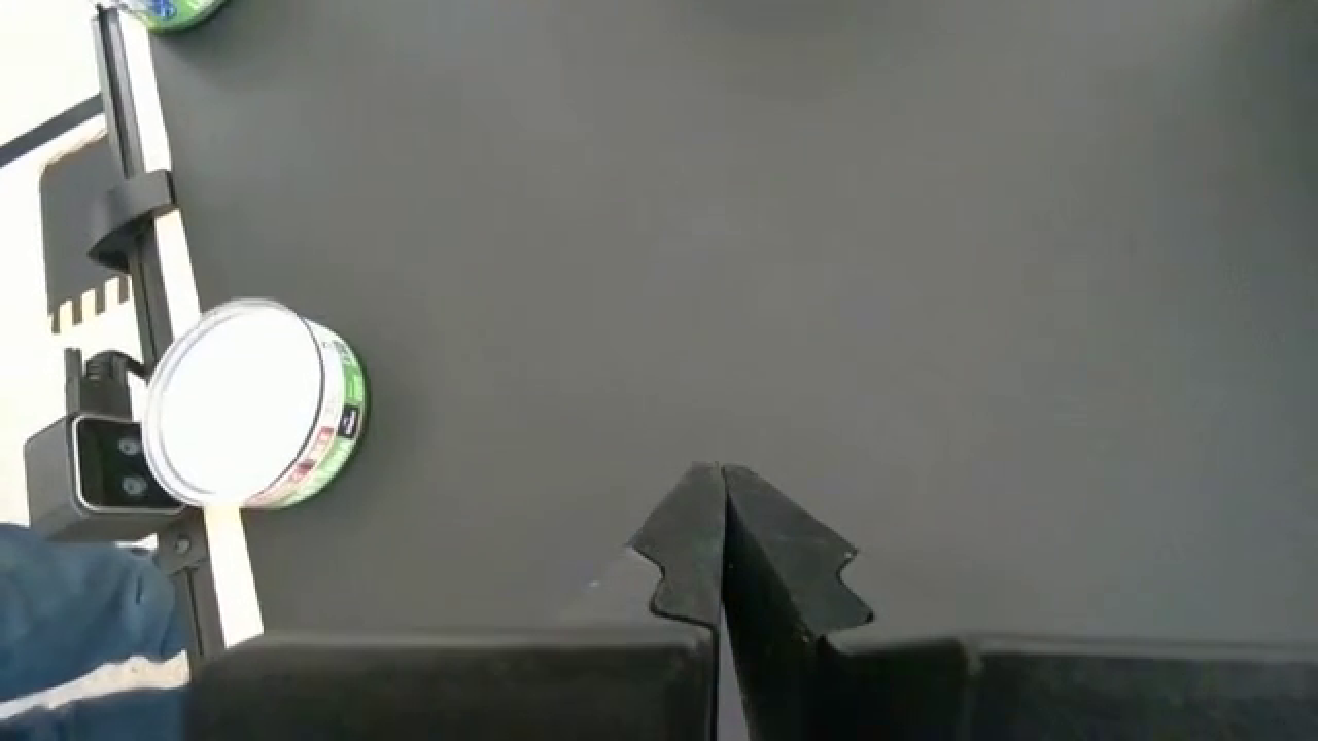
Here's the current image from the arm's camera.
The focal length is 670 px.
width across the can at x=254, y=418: 88 mm.
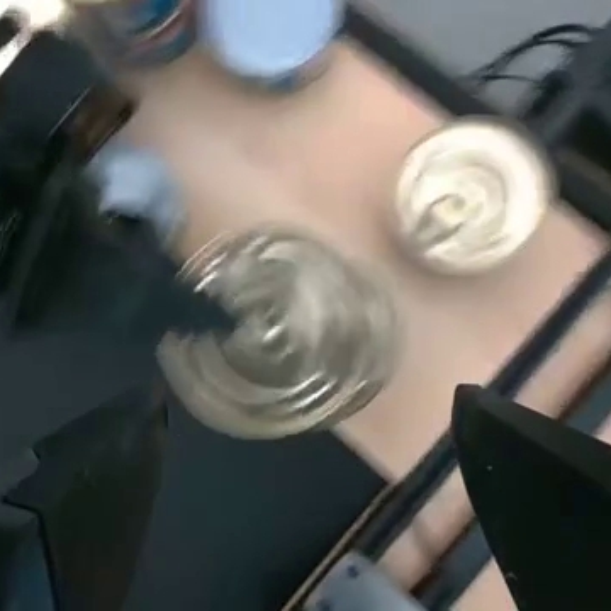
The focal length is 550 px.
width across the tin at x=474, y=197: 79 mm.
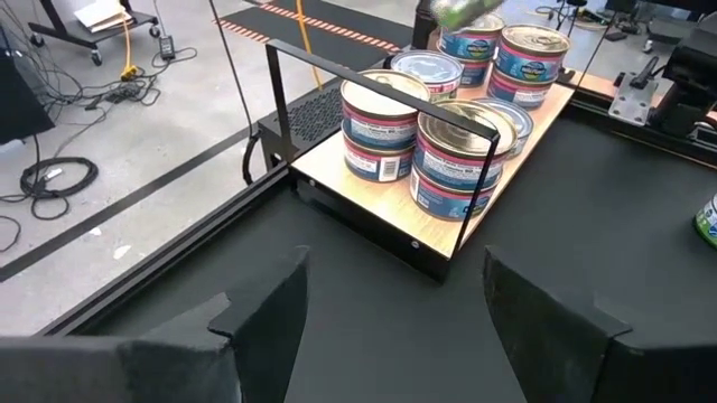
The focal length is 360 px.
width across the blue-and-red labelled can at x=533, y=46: 79 mm.
